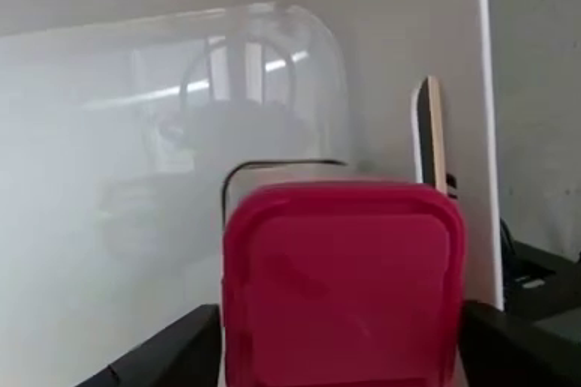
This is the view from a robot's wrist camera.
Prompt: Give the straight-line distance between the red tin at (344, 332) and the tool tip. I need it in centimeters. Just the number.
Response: 1.8

